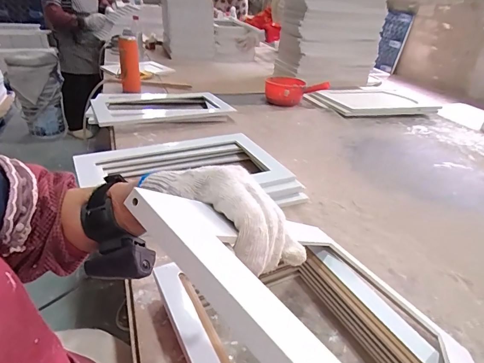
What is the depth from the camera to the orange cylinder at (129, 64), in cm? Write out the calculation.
Edges: (127, 36), (131, 93)
Real size across the line of sight ≈ 22.1 cm
Apparent size = √((131 − 127)² + (93 − 36)²) = 57 px
Focal length ≈ 340 px
Depth = focal length × real size ÷ apparent size = 340 × 22.1 ÷ 57 = 131.8 cm
